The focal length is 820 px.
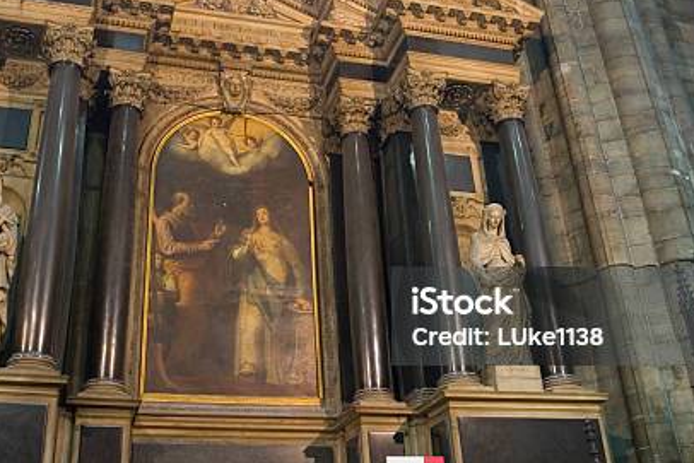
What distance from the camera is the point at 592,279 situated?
36.0 feet

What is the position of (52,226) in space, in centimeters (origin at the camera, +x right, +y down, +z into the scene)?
(-325, -5, 890)

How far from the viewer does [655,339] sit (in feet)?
34.0

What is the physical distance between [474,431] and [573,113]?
17.2ft

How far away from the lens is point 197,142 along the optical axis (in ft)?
36.6

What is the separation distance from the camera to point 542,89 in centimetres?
1249

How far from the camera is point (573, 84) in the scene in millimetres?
12021

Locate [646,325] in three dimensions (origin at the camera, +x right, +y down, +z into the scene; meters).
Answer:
(3.69, 1.15, 10.43)

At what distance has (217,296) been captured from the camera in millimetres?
10179

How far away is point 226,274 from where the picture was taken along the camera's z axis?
1036 cm

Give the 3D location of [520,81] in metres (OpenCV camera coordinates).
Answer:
(2.51, -2.19, 12.05)

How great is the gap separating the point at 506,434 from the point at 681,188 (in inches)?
179

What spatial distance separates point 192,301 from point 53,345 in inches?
75.9

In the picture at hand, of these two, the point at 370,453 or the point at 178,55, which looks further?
the point at 178,55

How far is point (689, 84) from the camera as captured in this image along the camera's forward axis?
1431 centimetres

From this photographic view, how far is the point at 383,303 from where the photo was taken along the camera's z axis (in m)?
10.3

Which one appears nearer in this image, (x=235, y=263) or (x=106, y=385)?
(x=106, y=385)

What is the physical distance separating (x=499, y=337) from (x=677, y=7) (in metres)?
8.88

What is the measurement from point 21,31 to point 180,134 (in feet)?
7.96

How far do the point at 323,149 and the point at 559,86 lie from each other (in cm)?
357

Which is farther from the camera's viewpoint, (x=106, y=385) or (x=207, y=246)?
(x=207, y=246)
